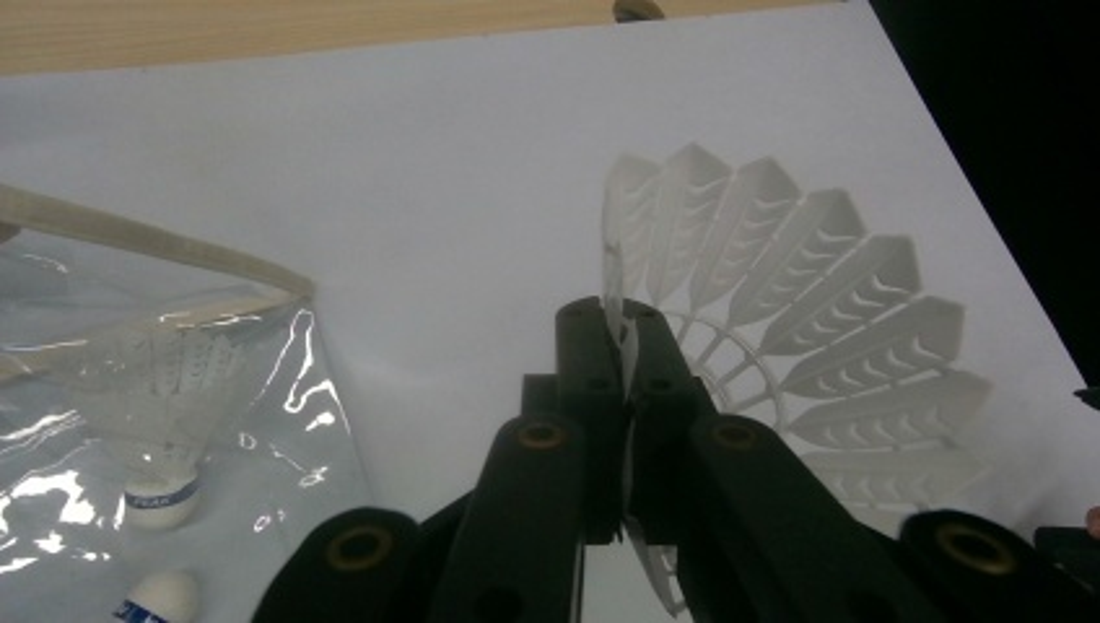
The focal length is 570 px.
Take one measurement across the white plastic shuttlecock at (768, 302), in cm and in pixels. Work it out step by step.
True size ≈ 9.9 cm
Opposite edges: (604, 200), (963, 425)
Size in the image = √((963 − 604)² + (425 − 200)²) = 424 px
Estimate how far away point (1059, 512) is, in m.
0.433
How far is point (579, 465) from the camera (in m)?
0.066
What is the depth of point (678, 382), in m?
0.081
